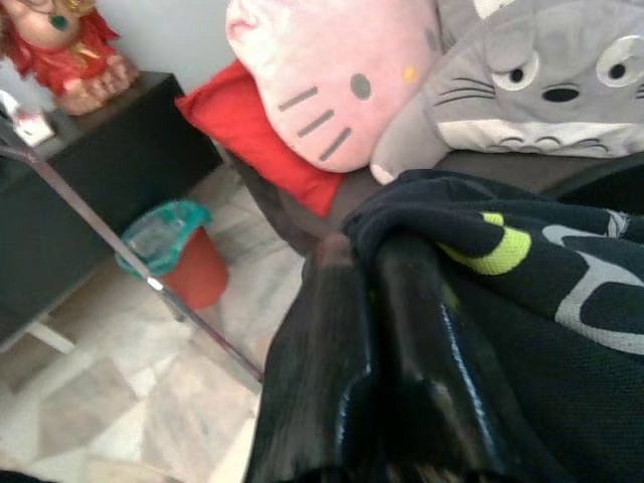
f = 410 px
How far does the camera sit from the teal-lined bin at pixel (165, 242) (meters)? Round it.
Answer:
approximately 1.14 m
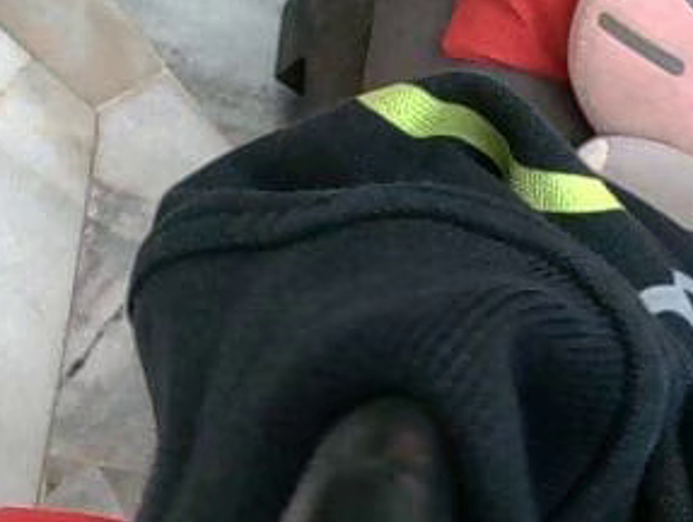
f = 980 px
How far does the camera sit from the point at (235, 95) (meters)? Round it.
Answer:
approximately 1.17 m
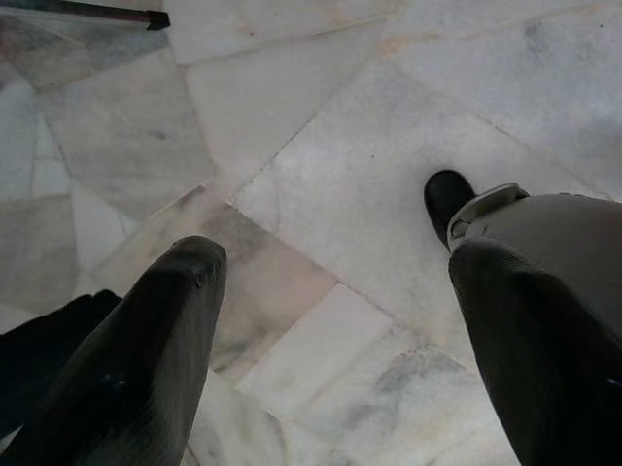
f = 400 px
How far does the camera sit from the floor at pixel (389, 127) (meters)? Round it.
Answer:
approximately 0.59 m
